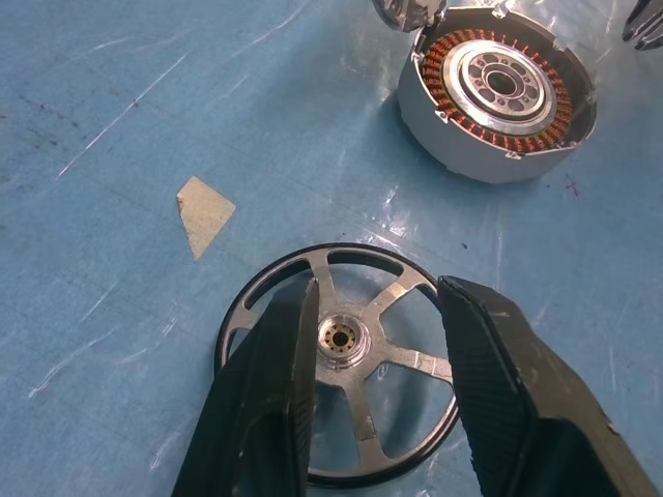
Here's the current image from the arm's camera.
Of the spoked rotor at pixel column 342, row 373 and the spot at column 635, row 302, the one farther from the camera is the spot at column 635, row 302.
From where the picture was taken, the small pale scrap at pixel column 204, row 212 is about 172 mm away.
The distance of the small pale scrap at pixel column 204, row 212 from the spoked rotor at pixel column 342, row 373 is about 91 mm.
The distance from the spot at column 151, row 79 to the spot at column 45, row 246 is 92 mm.
